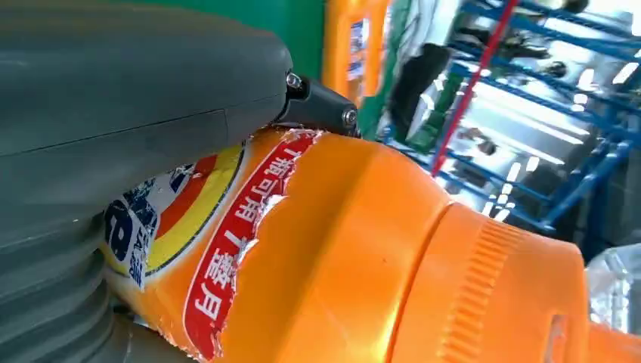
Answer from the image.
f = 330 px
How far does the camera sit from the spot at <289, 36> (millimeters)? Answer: 455 millimeters
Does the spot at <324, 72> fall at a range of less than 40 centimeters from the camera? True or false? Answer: false
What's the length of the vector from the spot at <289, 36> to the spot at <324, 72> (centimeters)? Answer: 12.0 centimeters
